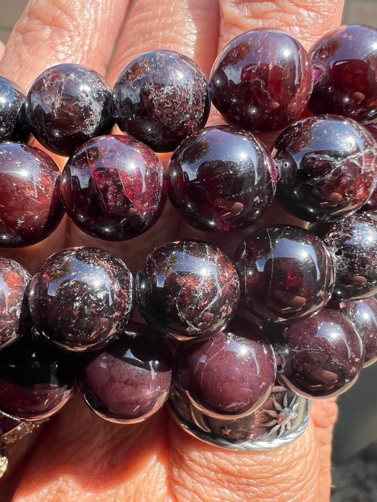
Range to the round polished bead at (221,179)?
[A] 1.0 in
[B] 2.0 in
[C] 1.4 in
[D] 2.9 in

[D]

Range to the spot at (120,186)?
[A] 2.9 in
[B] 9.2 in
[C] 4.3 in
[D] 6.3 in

[A]

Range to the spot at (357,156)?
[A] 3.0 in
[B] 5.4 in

[A]

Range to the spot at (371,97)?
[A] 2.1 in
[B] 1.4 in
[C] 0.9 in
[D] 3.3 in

[D]

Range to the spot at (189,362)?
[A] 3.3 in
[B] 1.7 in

[A]

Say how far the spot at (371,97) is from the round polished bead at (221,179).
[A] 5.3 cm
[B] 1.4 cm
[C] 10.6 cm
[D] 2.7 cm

[D]

